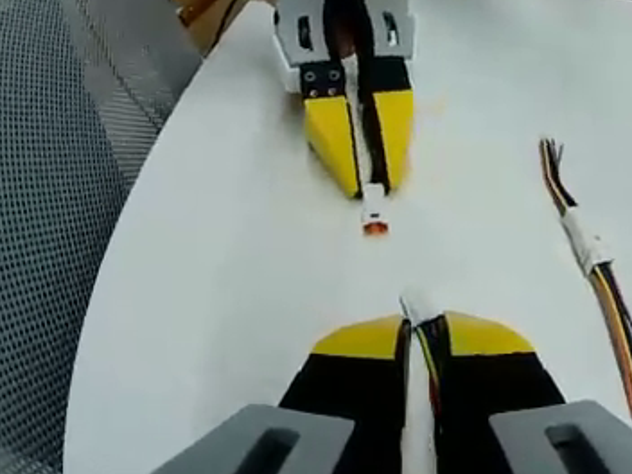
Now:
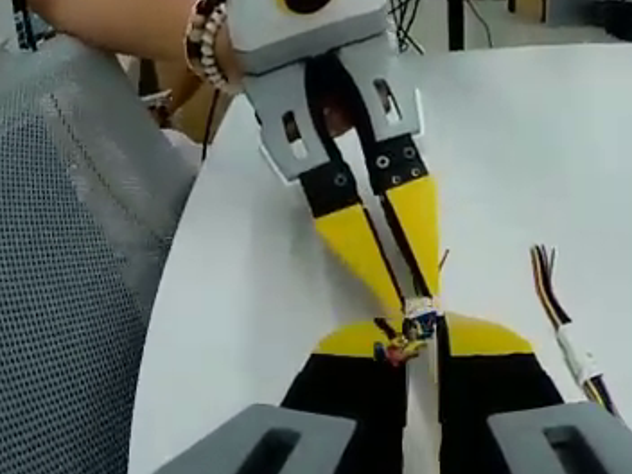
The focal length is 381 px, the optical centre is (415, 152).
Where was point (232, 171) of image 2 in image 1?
[242, 52]
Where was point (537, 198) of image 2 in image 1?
[547, 106]
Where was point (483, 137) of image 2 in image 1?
[497, 50]
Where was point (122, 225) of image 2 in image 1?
[118, 99]
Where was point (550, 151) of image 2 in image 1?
[563, 71]
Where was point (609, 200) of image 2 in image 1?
[620, 120]
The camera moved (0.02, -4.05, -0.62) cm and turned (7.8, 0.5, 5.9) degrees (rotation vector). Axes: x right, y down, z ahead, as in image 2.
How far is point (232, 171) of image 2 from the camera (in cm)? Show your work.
In image 1: (242, 52)
Lens distortion: too large to triangulate
Depth ≈ 32.0 cm
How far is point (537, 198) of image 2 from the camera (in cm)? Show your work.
In image 1: (547, 106)
Lens distortion: too large to triangulate
Depth ≈ 26.9 cm
